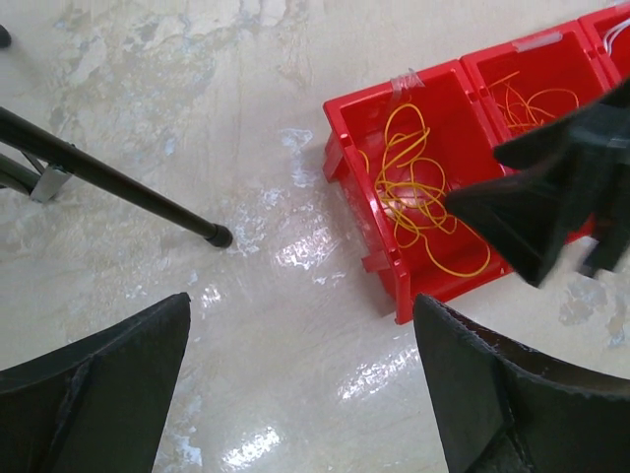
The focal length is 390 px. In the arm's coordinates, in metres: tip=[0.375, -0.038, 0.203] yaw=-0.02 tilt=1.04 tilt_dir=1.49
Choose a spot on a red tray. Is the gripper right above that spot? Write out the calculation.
Red tray: at (596, 24)
Where the gripper would land: (286, 309)
Gap right in the picture ≈ 0.259 m
Gap up in the picture ≈ 0.239 m
Picture right, in the arm's axes = (cos(yaw), sin(yaw)) = (cos(-0.02), sin(-0.02)) = (1.000, -0.020)
Picture up, in the arm's axes = (-sin(yaw), cos(yaw)) = (0.020, 1.000)
Move = gap right × picture right + gap up × picture up = 0.259 × (1.000, -0.020) + 0.239 × (0.020, 1.000) = (0.264, 0.234) m
New position = tip + move = (0.375, -0.038) + (0.264, 0.234) = (0.639, 0.196) m
Distance to move = √(0.264² + 0.234²) = 0.353 m
Lined up (within 0.02 m)? 0.353 ≥ 0.02, so no
